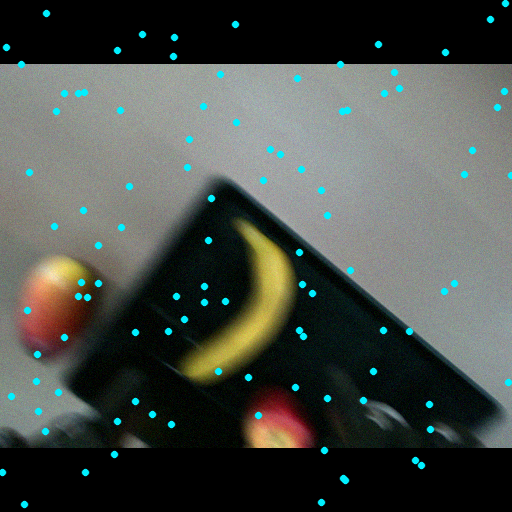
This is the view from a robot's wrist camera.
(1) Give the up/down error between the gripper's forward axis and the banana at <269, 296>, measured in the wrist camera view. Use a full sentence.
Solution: Measured in the wrist cam image, the banana at <269, 296>'s vertical distance from the end effector's aim line is 0.4 inches up.
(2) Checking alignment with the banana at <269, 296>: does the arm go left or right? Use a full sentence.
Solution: With the gripper as reference, the banana at <269, 296> sits to the right.
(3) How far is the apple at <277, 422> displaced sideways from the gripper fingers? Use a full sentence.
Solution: The TCP must translate sideways to align with the apple at <277, 422>, by 1.2 inches to the right.
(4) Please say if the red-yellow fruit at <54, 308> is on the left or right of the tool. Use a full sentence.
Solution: Compared with the jaws, the red-yellow fruit at <54, 308> is off to the left.
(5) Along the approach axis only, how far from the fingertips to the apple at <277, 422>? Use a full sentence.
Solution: The remaining forward travel before the fingers are even with the apple at <277, 422> is 5.7 inches.
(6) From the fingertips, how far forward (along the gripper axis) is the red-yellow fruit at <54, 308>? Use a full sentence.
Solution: The approach depth from the fingertips to the red-yellow fruit at <54, 308> is about 6.0 inches.
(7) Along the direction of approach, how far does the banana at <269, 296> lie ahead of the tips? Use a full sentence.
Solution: Looking down the gripper's axis, the fingertips are behind the banana at <269, 296> by 6.1 inches.
